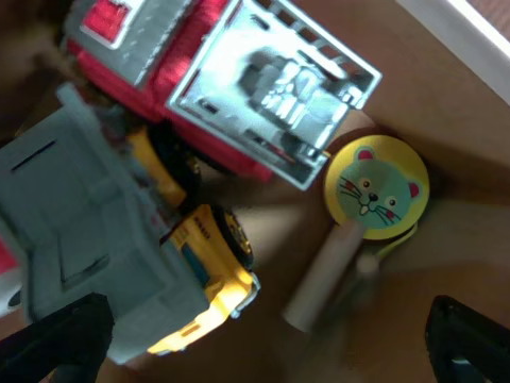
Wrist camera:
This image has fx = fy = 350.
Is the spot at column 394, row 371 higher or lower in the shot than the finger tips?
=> Lower
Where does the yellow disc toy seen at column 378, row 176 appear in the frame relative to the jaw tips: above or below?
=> Above
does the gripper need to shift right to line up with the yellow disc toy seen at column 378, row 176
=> Yes
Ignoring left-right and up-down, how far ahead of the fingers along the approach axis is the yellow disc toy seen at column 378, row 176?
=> ~8.4 centimeters
